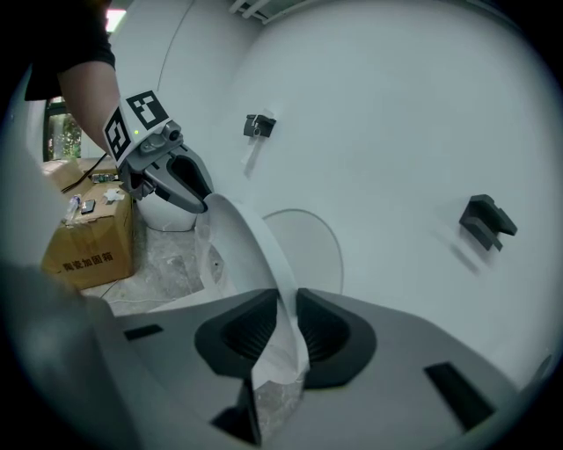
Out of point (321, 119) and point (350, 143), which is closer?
point (350, 143)

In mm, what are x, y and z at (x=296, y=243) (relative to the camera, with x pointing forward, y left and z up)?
(280, -28, -41)

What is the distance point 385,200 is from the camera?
39.3 centimetres

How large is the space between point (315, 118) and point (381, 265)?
69.5cm

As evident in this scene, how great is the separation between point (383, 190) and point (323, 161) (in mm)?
273

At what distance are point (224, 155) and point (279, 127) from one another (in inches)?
26.81

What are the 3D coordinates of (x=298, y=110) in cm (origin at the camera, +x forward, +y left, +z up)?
(56.8, -7.8, 59.7)

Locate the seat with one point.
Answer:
(250,231)

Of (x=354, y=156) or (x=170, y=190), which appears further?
(x=354, y=156)

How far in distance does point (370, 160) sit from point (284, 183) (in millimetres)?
413

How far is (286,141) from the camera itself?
0.641 metres

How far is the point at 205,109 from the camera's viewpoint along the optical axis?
108.7 centimetres

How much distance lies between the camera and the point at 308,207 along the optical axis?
0.597 metres

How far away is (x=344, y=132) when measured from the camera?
0.453 meters

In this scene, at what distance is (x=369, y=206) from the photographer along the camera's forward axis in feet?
1.421

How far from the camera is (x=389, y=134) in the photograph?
34.9cm

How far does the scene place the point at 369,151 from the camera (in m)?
0.406
